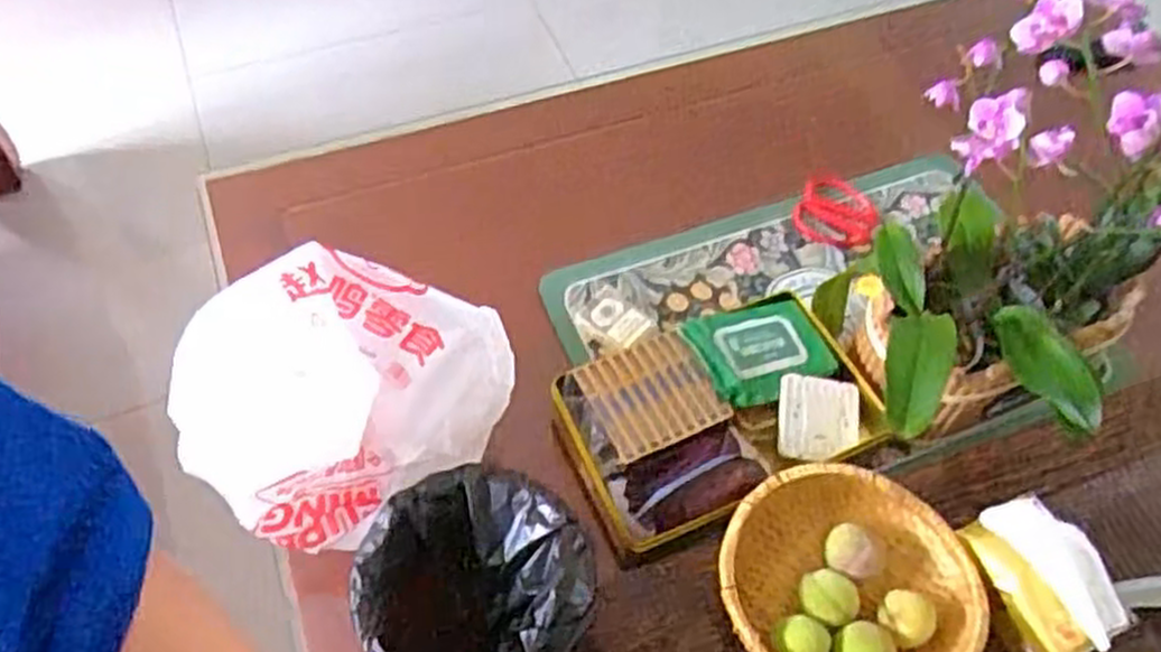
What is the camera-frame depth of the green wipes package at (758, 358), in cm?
94.3
